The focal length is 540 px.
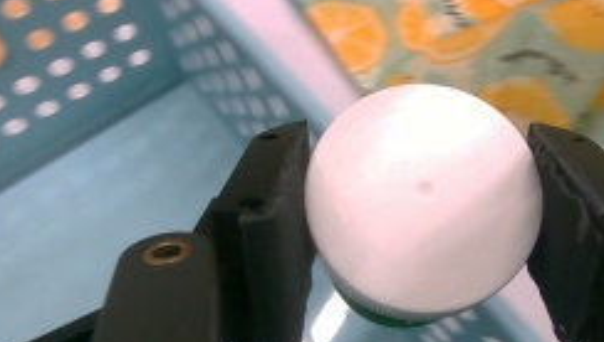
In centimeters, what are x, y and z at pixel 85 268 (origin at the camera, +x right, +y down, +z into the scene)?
(-8.9, 4.2, 23.8)

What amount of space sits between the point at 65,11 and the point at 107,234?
9.0 centimetres

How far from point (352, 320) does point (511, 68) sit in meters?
0.12

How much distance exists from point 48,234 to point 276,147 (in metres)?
0.18

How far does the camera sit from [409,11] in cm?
28.6

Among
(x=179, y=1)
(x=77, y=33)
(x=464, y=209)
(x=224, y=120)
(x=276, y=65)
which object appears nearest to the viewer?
(x=464, y=209)

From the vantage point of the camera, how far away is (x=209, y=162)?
25.6cm

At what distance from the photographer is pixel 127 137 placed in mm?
266

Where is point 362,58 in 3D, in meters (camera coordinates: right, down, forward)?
(0.031, -0.056, 0.272)

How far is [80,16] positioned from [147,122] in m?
0.06

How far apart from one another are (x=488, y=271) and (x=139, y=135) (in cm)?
21.6

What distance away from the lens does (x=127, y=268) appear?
7.5 centimetres

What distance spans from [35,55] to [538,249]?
21.1 centimetres

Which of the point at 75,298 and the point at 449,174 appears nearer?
the point at 449,174

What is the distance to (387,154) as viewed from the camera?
0.280 ft

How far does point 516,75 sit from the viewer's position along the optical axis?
0.21 meters

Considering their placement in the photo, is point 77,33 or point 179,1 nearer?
point 179,1

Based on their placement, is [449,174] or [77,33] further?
[77,33]

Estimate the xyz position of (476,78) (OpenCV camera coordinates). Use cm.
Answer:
(7.2, -3.8, 21.6)

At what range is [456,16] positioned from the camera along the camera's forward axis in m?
0.28

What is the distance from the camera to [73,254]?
0.24 m

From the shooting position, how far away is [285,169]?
0.09 m

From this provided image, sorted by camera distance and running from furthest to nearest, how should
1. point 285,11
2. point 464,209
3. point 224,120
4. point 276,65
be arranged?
point 285,11
point 224,120
point 276,65
point 464,209
